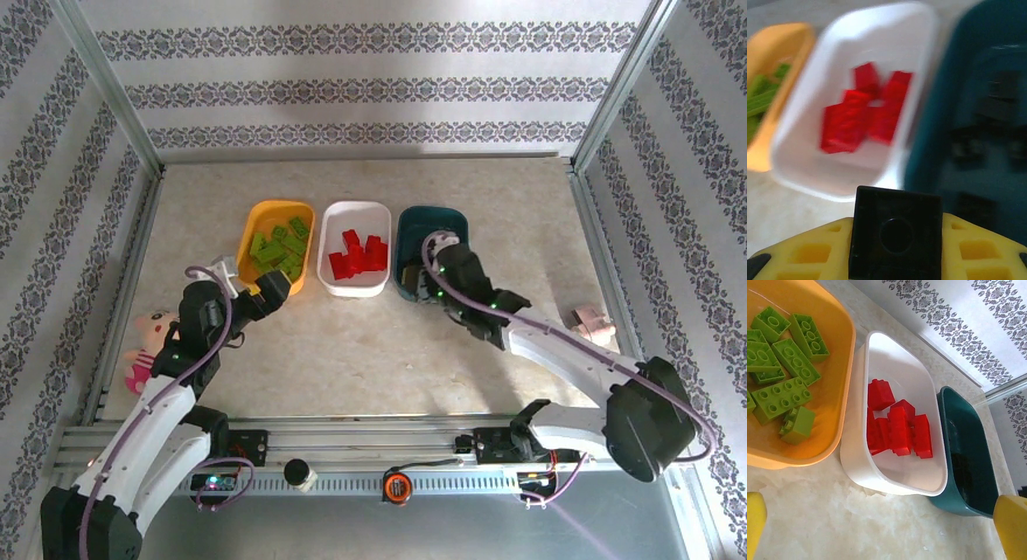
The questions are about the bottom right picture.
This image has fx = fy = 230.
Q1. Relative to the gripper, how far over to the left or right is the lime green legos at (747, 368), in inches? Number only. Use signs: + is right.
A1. -5.0

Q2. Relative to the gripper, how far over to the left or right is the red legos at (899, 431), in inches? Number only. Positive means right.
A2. 1.1

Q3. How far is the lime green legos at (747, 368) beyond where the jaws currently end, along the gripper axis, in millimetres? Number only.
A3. 147

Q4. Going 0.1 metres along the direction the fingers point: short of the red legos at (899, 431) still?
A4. yes

